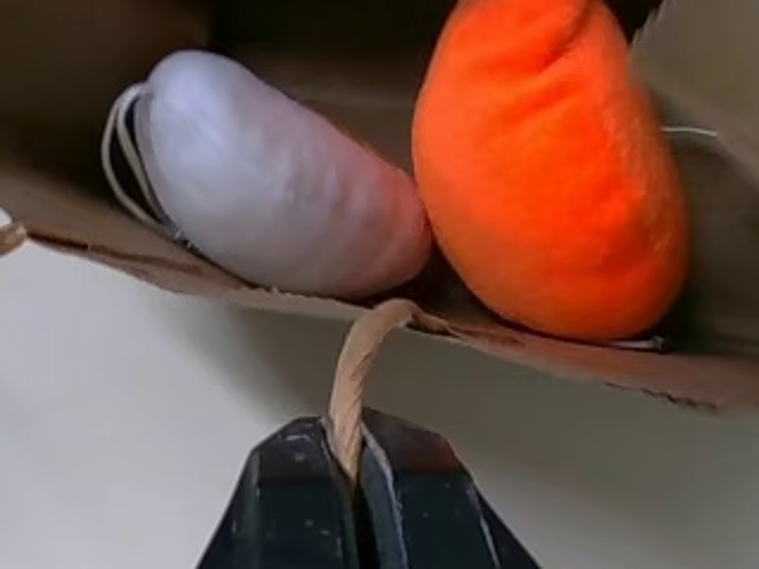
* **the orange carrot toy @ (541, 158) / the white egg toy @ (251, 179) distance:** 6 centimeters
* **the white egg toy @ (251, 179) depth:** 21 centimeters
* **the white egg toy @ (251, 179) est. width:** 4 centimeters
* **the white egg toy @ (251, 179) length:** 8 centimeters
